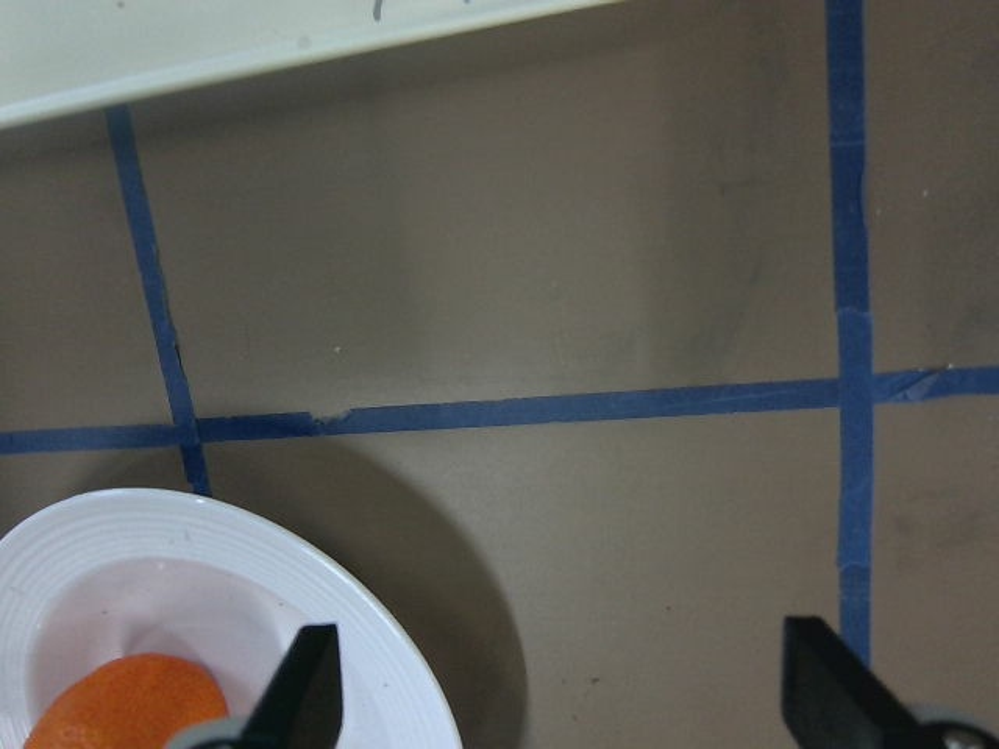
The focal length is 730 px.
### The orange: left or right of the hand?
left

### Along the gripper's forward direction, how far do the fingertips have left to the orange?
roughly 10.1 cm

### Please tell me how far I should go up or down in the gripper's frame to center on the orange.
down: 8.0 cm

